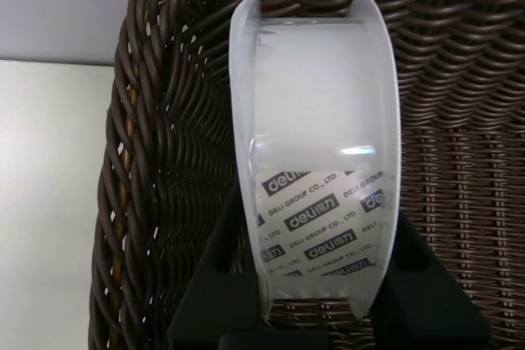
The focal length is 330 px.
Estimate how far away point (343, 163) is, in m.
0.076
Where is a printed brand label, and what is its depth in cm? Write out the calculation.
Position in the image: (327, 203)
Edges: (286, 226), (336, 198)
Size in the image = √((336 − 286)² + (226 − 198)²) = 57 px
Actual size ≈ 1.4 cm
Depth = focal length × actual size / size in the image = 330 × 1.4 / 57 = 8.1 cm
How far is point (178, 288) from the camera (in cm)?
13.7
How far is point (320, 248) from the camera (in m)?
0.080
